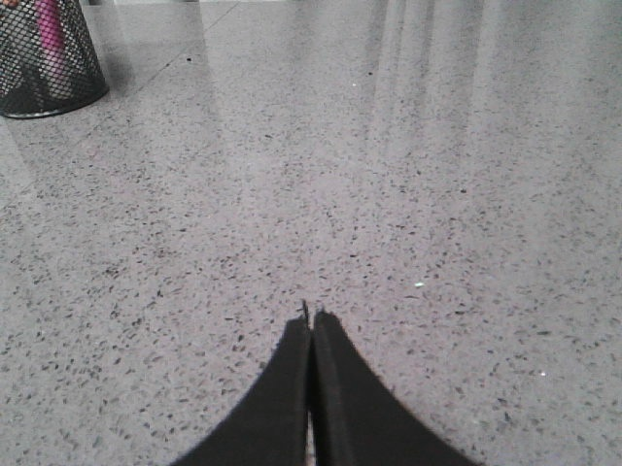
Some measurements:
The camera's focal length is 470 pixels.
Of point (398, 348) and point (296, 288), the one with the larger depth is point (296, 288).
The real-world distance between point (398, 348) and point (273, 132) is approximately 181 mm.
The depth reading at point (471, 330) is 168 mm.
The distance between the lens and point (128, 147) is 298 mm.
